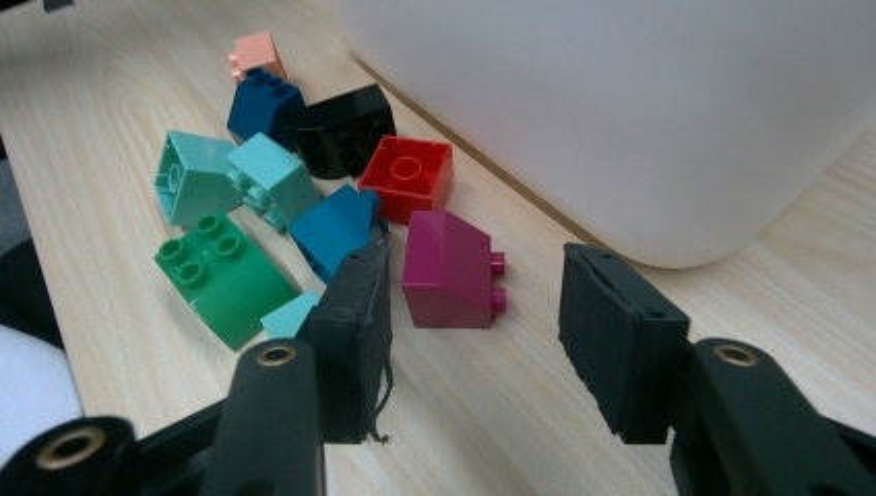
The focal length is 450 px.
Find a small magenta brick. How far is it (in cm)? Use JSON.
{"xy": [455, 298], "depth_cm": 14.8}
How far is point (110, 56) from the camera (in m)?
0.304
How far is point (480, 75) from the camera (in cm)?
16.3
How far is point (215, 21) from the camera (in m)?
0.318
